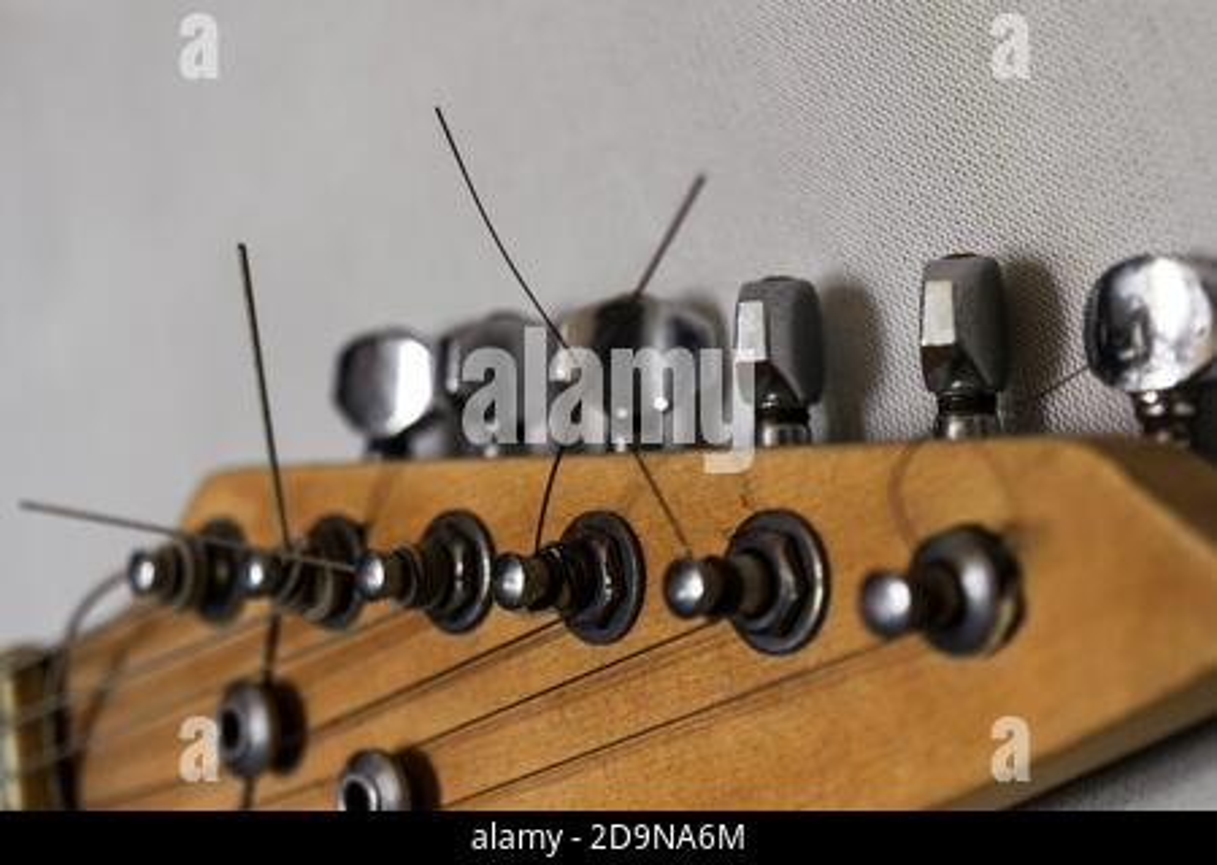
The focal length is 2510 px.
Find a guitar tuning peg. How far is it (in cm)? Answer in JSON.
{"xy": [964, 344], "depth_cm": 33.1}
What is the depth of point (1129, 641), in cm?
29.1
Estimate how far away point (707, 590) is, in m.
0.319
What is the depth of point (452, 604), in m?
0.365
